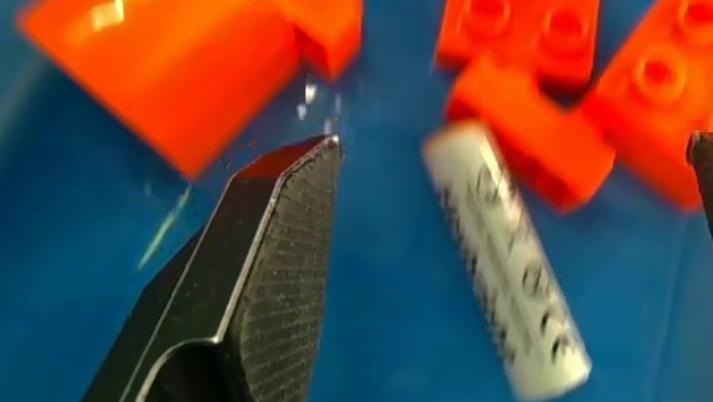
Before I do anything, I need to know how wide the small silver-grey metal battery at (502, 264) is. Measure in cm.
I'd estimate 1.4 centimetres.
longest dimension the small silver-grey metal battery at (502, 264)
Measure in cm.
I'd guess 5.0 centimetres.
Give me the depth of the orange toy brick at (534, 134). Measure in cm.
Approximately 11.6 centimetres.
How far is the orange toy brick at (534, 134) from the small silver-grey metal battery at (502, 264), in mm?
About 25 millimetres, straight-line.
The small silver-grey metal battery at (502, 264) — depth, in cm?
Roughly 10.8 centimetres from the viewpoint.
